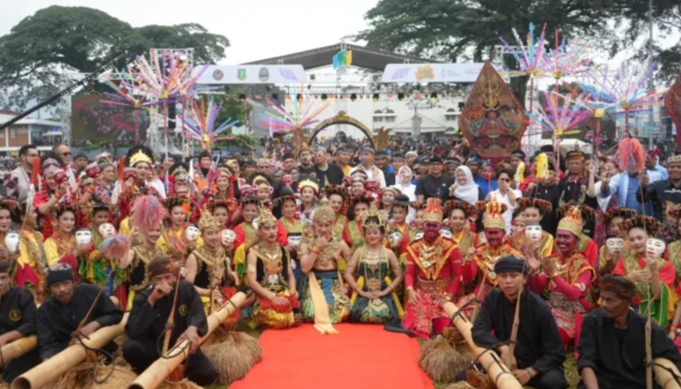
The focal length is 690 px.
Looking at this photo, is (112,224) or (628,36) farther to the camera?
(628,36)

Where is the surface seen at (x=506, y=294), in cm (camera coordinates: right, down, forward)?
(107, 65, 449)

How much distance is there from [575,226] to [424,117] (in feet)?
124

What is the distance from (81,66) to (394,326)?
3411 centimetres

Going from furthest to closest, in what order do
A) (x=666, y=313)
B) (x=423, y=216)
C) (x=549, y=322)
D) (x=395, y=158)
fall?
(x=395, y=158) > (x=423, y=216) > (x=666, y=313) > (x=549, y=322)

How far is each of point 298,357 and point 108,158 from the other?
3533 millimetres

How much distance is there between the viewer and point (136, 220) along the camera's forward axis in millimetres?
6066

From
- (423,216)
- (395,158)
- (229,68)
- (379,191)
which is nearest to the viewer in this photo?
(423,216)

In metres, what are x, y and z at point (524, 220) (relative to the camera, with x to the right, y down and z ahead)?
(1.65, 0.23, 6.24)

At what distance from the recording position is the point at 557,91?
12083 millimetres

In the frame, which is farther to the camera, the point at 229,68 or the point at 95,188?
the point at 229,68

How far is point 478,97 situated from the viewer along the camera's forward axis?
10039 millimetres

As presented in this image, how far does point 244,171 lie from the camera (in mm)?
10335

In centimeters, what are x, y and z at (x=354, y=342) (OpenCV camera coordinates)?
(13, 132, 621)

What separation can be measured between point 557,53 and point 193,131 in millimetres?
7932

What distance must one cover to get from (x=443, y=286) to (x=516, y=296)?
1.98 m

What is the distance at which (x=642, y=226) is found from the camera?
18.5ft

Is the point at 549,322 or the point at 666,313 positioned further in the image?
the point at 666,313

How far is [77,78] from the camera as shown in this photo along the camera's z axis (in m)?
33.9

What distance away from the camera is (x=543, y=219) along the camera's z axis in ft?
23.8

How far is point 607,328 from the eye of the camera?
4.28 meters

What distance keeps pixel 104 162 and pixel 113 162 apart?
0.64 ft

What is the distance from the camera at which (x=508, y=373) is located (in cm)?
388
